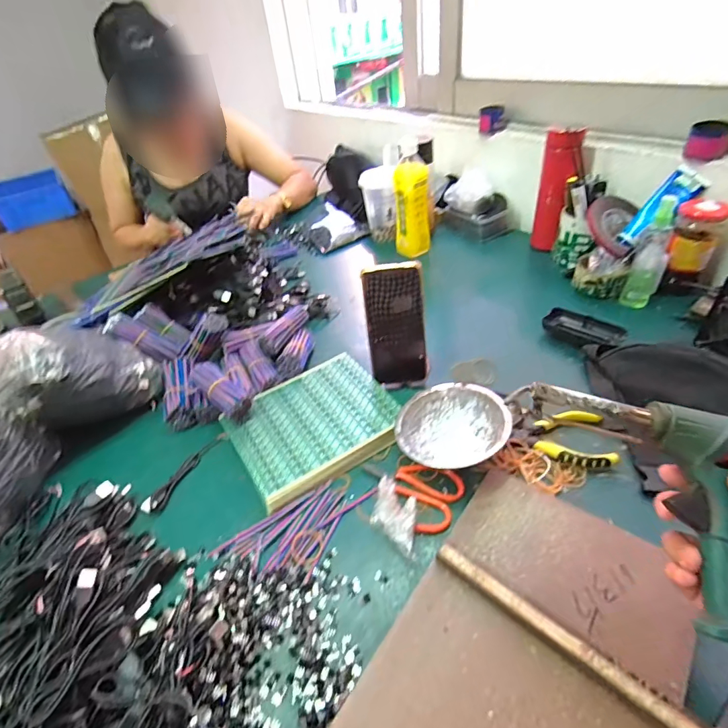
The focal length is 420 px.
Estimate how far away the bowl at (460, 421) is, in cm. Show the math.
Edge pixels: (394, 428), (512, 428)
Real size ≈ 14.2 cm
Apparent size = 512 − 394 = 118 px
Depth = focal length × real size / apparent size = 420 × 14.2 / 118 = 50.5 cm
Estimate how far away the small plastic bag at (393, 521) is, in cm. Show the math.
Edge pixels: (385, 474), (411, 557)
Real size ≈ 8.9 cm
Apparent size = √((411 − 385)² + (557 − 474)²) = 87 px
Depth = focal length × real size / apparent size = 420 × 8.9 / 87 = 43.0 cm
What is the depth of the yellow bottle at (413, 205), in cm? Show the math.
Edge pixels: (410, 137), (415, 258)
Real size ≈ 24.1 cm
Apparent size = √((415 − 410)² + (258 − 137)²) = 121 px
Depth = focal length × real size / apparent size = 420 × 24.1 / 121 = 83.7 cm
